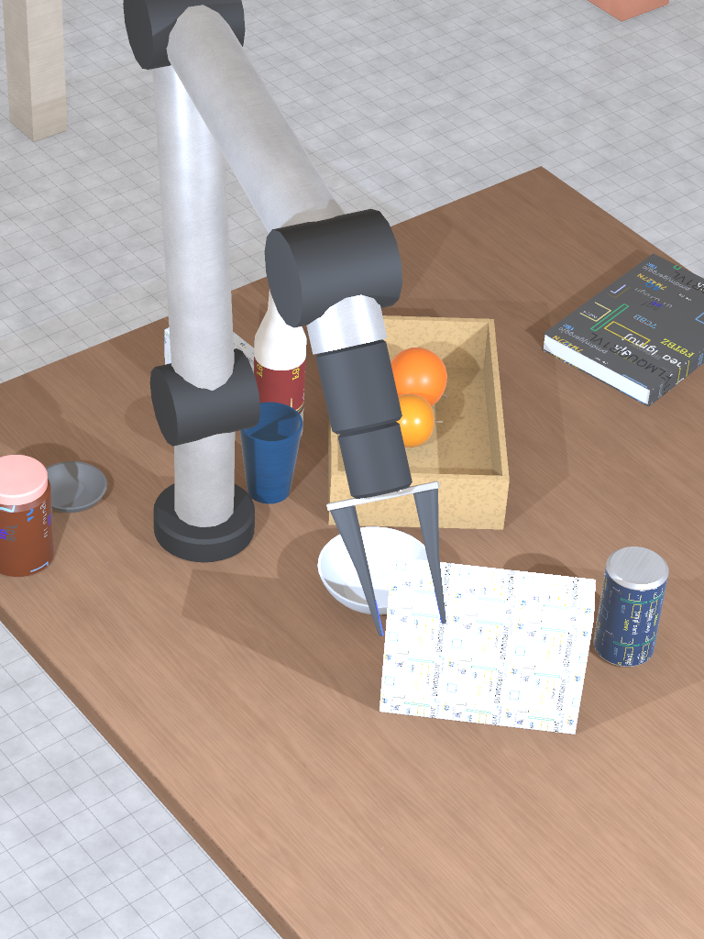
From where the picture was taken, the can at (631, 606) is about 2.4 m away.
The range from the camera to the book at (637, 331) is 2.8 m.
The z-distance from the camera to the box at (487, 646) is 2.3 m.
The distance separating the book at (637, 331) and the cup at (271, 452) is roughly 0.6 m.
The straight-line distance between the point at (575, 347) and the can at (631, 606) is 0.5 m.
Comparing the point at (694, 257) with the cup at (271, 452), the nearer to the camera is the cup at (271, 452).
